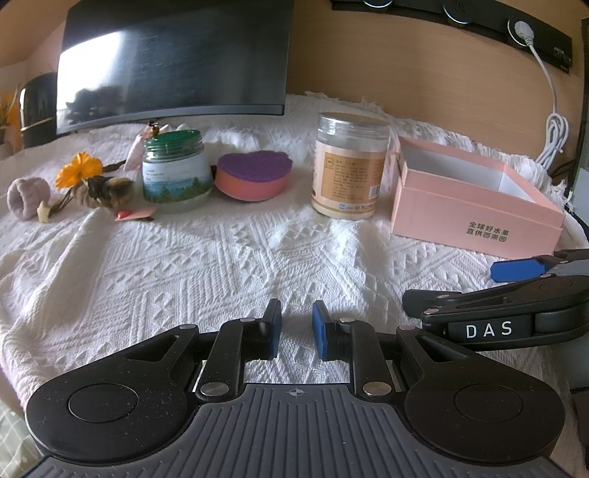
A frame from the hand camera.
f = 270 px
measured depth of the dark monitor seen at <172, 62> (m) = 0.396
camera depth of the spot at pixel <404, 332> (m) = 0.090
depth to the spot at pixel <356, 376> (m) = 0.065
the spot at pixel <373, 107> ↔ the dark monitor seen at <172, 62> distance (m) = 0.396
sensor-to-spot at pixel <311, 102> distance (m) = 0.476
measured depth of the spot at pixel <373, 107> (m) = 0.475
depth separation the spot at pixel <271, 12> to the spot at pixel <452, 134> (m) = 0.129
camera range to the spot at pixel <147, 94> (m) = 0.441
